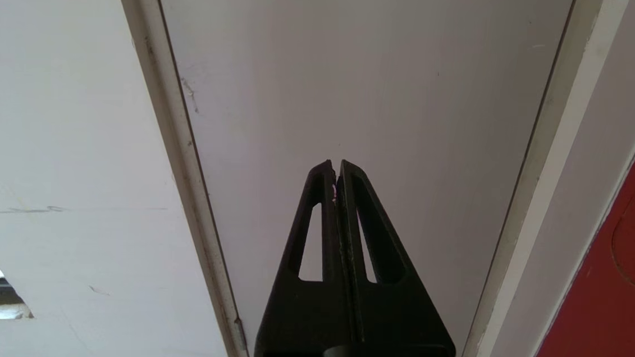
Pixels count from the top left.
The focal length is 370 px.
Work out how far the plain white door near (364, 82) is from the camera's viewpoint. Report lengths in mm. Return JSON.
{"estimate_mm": 515}
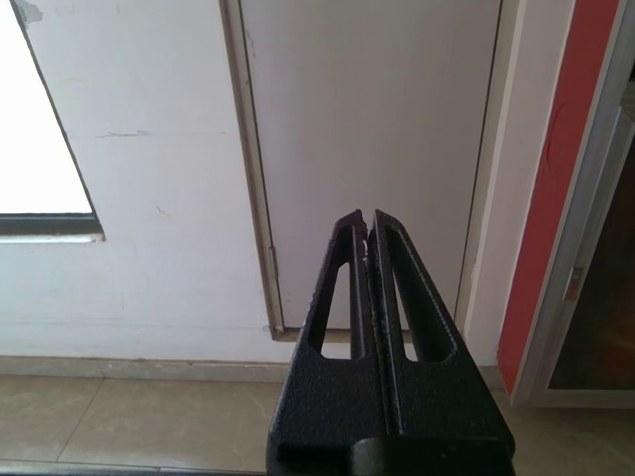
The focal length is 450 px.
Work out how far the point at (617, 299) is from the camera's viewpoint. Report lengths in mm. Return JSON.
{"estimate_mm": 945}
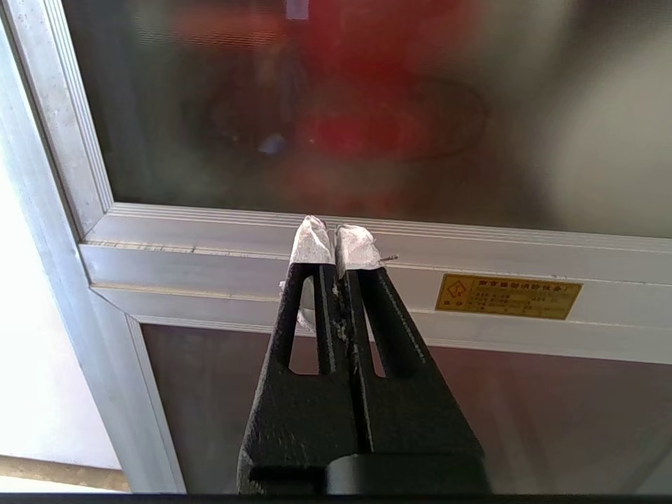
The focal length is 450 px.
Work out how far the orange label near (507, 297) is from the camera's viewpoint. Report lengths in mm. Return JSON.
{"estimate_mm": 332}
